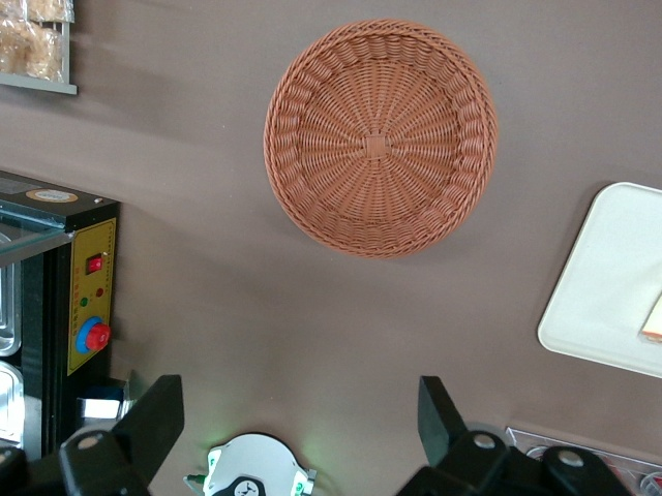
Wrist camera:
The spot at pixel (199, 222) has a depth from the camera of 62.2 cm.
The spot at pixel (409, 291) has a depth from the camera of 62.0 cm.
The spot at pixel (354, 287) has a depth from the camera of 62.7 cm.
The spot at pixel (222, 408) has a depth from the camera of 72.3 cm.
